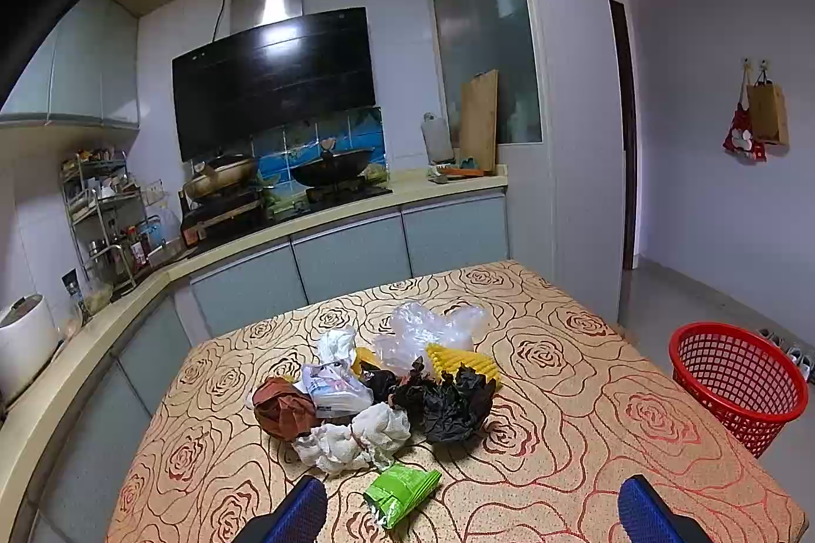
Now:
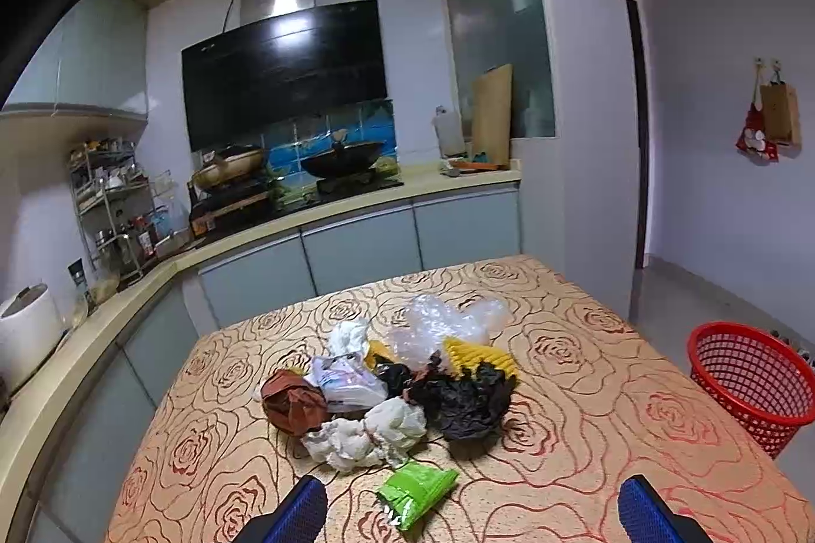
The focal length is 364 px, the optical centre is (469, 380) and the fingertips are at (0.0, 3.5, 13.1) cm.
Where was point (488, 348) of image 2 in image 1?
[471, 353]
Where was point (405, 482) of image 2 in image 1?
[390, 483]
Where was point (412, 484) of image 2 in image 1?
[396, 485]
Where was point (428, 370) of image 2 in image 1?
[411, 376]
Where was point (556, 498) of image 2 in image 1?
[536, 497]
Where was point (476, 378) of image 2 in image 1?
[456, 383]
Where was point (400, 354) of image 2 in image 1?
[386, 361]
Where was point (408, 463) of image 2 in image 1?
[394, 465]
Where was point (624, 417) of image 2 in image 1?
[604, 417]
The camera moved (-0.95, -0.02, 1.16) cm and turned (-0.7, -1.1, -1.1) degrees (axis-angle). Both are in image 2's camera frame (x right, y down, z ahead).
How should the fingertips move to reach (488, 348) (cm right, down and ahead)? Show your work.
Same point in image 1: (471, 353)
Lens distortion: small
Corrected for the turn = (471, 353) rotated by (0.7, 1.1, 1.1) degrees = (479, 349)
Disparity in x = 479 − 488 = -9 px, too small to triangulate
Depth by eye ≈ 33.5 cm
Right of the camera = (x − centre x) × depth / focal length = (488 − 469) × 33.5 / 364 = 1.7 cm
Down from the camera = (y − centre y) × depth / focal length = (348 − 380) × 33.5 / 364 = -2.9 cm
From the fingertips = (right, down, depth) − fingertips = (1.7, -2.9, 33.5) − (0.0, 3.5, 13.1) = (1.7, -6.4, 20.4) cm
Between the fingers? no
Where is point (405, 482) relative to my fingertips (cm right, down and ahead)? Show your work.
Same point in image 1: (390, 483)
Lens distortion: small
Corrected for the turn = (390, 483) rotated by (0.7, 1.1, 1.1) degrees = (396, 476)
Disparity in x = 396 − 405 = -9 px, too small to triangulate
Depth by eye ≈ 23.8 cm
Right of the camera ≈ -4.4 cm
Down from the camera ≈ 7.0 cm
From the fingertips = (right, down, depth) − fingertips = (-4.4, 7.0, 23.8) − (0.0, 3.5, 13.1) = (-4.4, 3.5, 10.7) cm
Between the fingers? no
